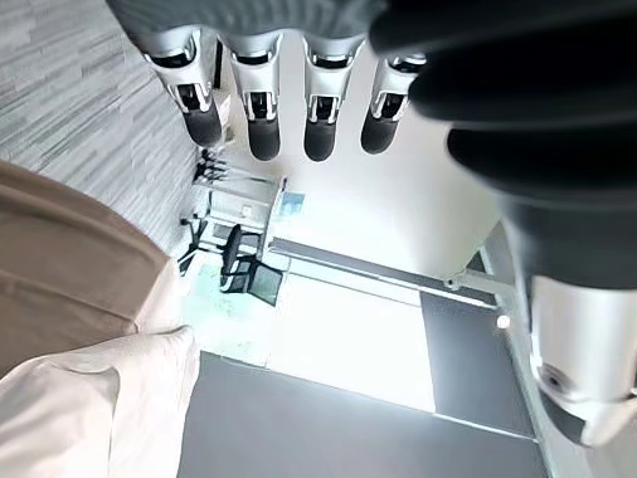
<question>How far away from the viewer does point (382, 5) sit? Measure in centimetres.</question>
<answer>7.1</answer>
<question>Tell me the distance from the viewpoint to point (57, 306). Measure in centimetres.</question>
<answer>68.1</answer>
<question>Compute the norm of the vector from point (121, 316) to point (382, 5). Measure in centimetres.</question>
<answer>74.2</answer>
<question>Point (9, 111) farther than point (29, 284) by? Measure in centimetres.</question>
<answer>37.6</answer>
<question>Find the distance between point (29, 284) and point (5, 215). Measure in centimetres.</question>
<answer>22.6</answer>
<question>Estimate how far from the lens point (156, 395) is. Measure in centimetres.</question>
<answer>77.8</answer>
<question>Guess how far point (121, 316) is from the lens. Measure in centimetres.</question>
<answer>69.6</answer>
